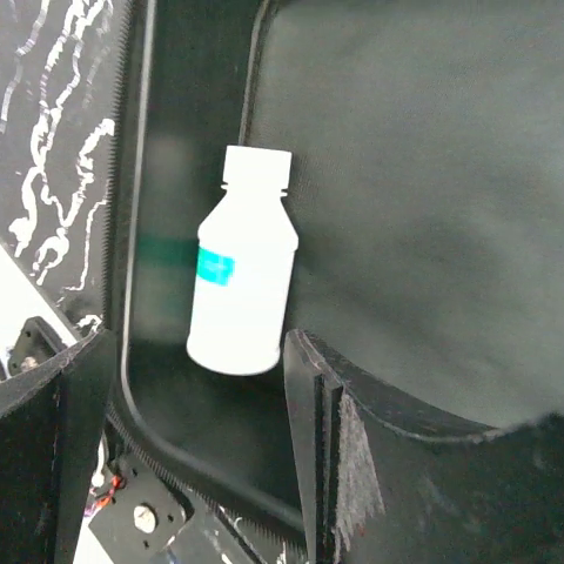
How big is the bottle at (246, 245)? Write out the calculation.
True size ≈ 10.2 cm
Endpoints: (232, 375), (258, 148)
Apparent size = √((258 - 232)² + (375 - 148)²) = 228 px
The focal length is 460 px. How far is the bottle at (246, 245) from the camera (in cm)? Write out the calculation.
Depth = focal length · true size / apparent size = 460 · 10.2 / 228 = 20.6 cm
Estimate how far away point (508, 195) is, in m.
0.180
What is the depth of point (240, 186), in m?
0.203
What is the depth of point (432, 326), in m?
0.205
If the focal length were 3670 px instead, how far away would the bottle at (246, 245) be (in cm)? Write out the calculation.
Depth = focal length · true size / apparent size = 3670 · 10.2 / 228 = 164.2 cm
